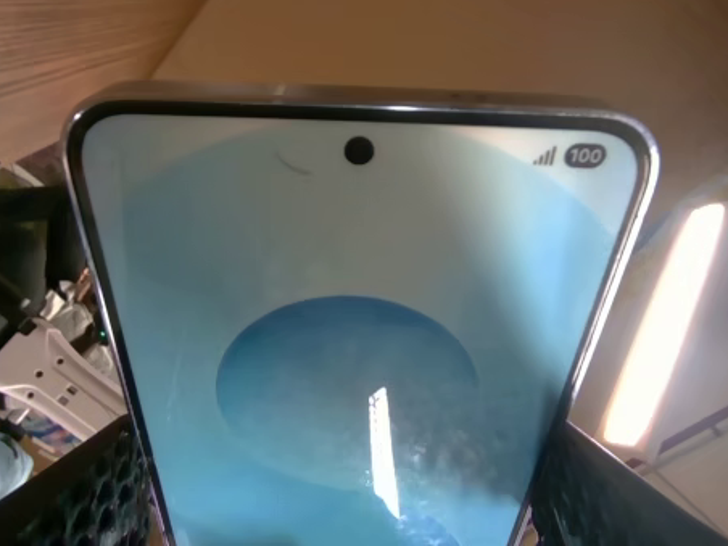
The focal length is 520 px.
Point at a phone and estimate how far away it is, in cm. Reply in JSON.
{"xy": [359, 248], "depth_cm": 7.0}
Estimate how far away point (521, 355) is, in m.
0.08
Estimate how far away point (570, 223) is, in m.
0.07
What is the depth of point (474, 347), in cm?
7.8
